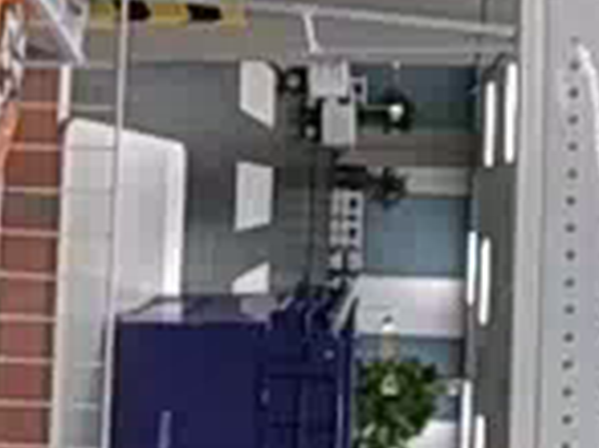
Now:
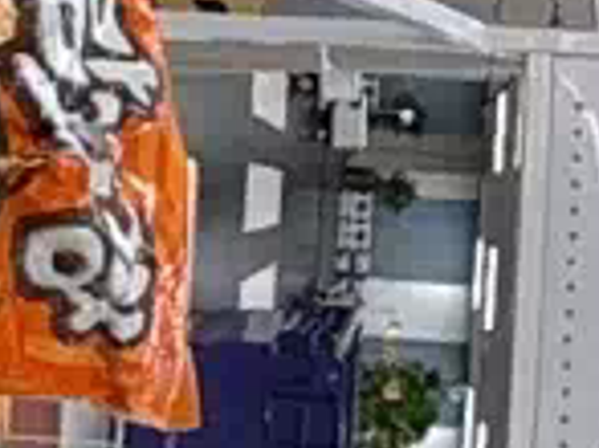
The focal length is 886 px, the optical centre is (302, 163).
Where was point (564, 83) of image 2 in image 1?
[558, 17]
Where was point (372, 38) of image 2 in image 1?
out of view
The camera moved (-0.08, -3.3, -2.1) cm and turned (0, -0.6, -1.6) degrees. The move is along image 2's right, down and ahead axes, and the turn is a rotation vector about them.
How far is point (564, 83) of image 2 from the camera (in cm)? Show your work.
Match in image 1: (558, 17)
Lens distortion: small
Without the rotation = (558, 17) rotated by (0, 0.6, 1.6) degrees = (572, 24)
Shift in y = 24 − 83 = -59 px
Pixels from centre = 24 − 163 = -139 px
Depth = (focal length × move down − pixels from centre × move ahead) / shift = (886 × (-3.3) − (-139) × (-2.1)) / (-59) = (-2923.8 − 291.9) / (-59) = -3215.7 / (-59) = 54.5 cm
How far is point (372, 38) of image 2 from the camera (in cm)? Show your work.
Match in image 1: out of view, so can't triangulate
Depth by eye ≈ 56.5 cm
